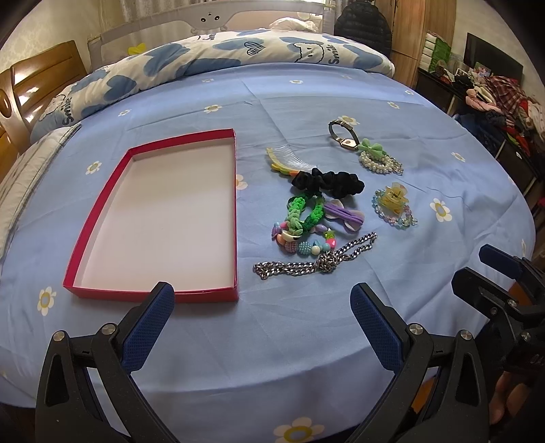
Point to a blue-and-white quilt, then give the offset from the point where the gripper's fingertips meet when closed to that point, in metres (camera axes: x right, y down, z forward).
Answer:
(221,65), offset (-0.169, -0.691, 0.543)

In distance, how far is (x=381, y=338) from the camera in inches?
2.76

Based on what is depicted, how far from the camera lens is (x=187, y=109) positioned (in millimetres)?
460

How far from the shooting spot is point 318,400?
0.120 meters

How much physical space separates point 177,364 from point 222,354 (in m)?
0.042

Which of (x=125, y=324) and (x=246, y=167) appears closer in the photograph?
(x=125, y=324)

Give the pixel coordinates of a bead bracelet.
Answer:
(390, 218)

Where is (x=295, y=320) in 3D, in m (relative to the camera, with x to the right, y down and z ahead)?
(0.028, 0.082, 0.166)

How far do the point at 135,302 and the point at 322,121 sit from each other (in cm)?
46.1

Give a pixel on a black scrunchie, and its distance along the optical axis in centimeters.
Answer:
[327,182], 24.9 centimeters

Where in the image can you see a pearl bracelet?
[380,162]

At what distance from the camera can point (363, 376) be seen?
0.128 metres

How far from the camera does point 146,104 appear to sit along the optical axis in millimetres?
530

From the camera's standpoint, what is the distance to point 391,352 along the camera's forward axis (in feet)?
0.199

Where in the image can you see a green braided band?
[303, 215]

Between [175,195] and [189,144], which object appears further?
[189,144]

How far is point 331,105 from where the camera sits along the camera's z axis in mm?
469

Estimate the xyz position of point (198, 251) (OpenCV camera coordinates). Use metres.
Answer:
(-0.069, 0.029, 0.215)

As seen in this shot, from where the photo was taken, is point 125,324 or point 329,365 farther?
point 329,365

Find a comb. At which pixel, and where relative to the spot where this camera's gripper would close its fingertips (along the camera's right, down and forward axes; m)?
[290,160], offset (0.042, -0.134, 0.185)

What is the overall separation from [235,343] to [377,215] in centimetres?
22.0

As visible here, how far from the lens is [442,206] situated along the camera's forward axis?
0.241 meters

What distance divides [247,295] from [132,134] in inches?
18.54
